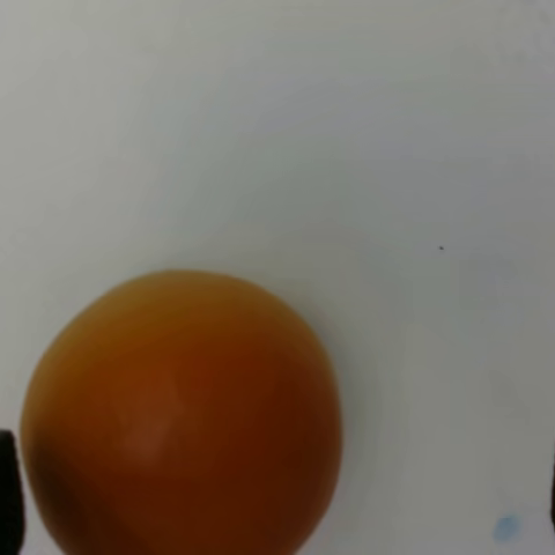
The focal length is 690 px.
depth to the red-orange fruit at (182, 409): 5 inches
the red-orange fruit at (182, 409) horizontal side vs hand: left
